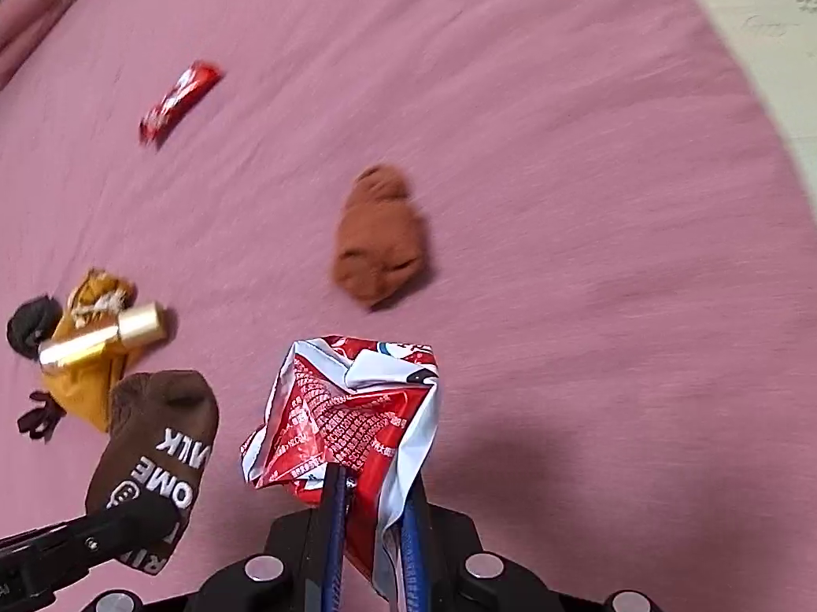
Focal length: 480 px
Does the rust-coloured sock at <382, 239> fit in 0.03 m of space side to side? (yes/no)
No

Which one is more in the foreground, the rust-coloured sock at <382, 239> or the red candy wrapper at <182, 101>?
The rust-coloured sock

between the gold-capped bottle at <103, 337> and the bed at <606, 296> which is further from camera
The gold-capped bottle

